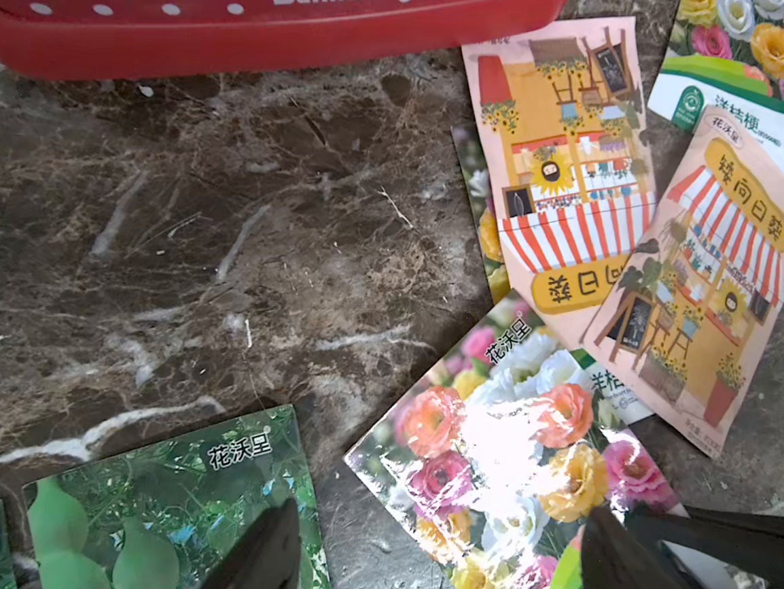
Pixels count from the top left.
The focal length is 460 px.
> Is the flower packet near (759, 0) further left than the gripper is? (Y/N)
N
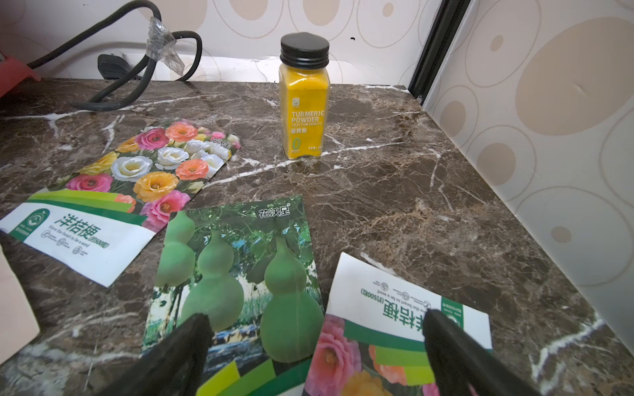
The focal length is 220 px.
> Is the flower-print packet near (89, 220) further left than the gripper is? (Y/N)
Y
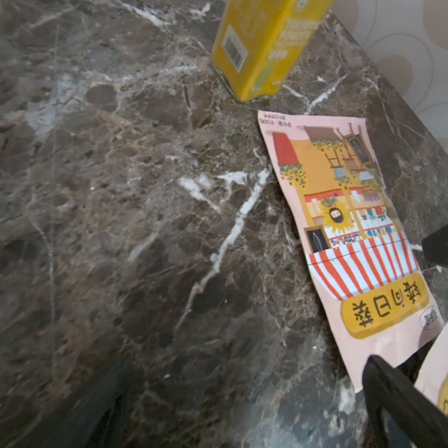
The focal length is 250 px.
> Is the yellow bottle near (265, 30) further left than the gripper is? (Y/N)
N
